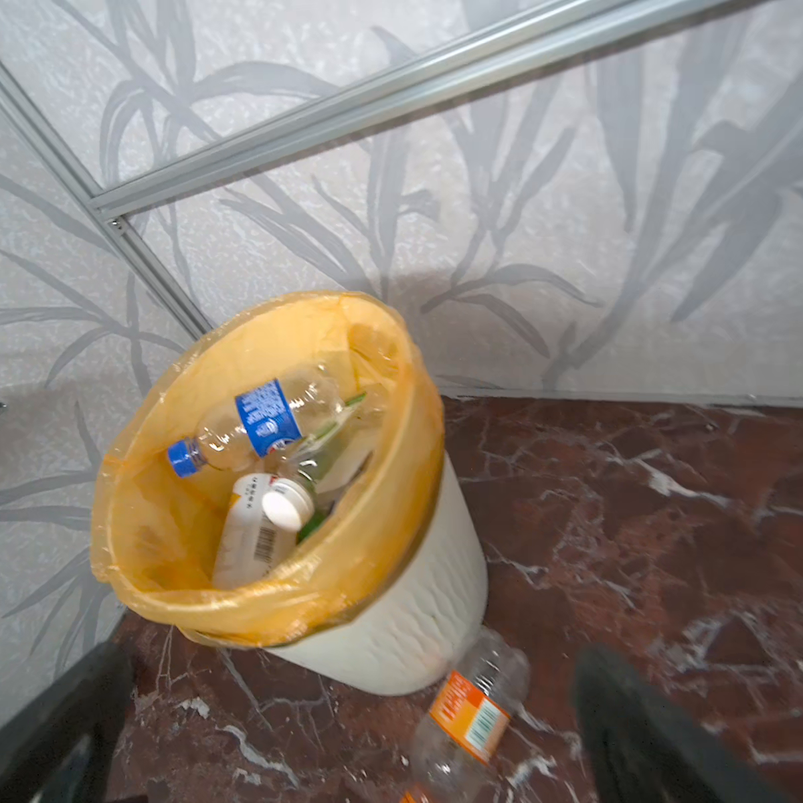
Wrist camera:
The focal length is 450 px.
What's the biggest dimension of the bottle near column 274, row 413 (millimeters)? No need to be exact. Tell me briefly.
177 mm end to end.
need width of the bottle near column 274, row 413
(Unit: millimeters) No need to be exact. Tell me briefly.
Something like 63 mm.
